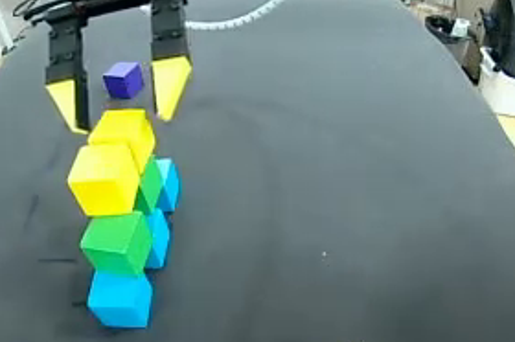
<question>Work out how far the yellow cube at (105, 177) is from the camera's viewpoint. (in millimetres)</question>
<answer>203 mm</answer>
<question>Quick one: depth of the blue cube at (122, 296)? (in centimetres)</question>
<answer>22.4 cm</answer>
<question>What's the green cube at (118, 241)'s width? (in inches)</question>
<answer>1.6 in</answer>
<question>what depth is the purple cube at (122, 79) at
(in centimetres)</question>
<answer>38.7 cm</answer>
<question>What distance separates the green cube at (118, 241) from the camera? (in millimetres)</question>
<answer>213 mm</answer>
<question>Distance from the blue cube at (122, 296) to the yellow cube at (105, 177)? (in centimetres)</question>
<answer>7.1 cm</answer>
